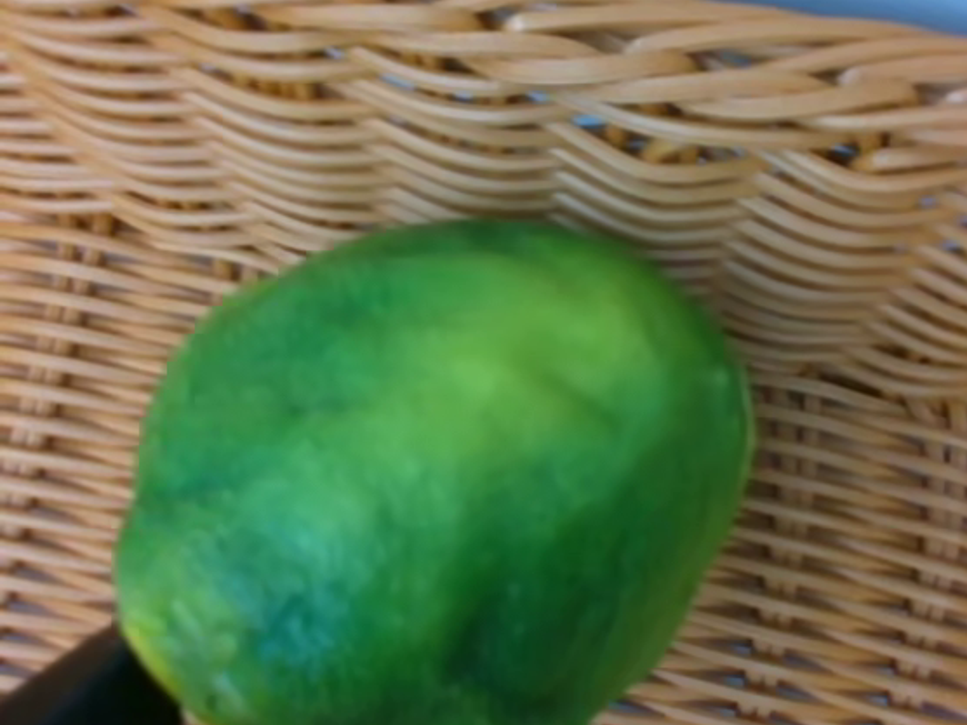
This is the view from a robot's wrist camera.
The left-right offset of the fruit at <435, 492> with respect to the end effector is 1.6 cm to the left.
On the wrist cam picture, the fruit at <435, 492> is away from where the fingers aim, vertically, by 2.7 cm up.
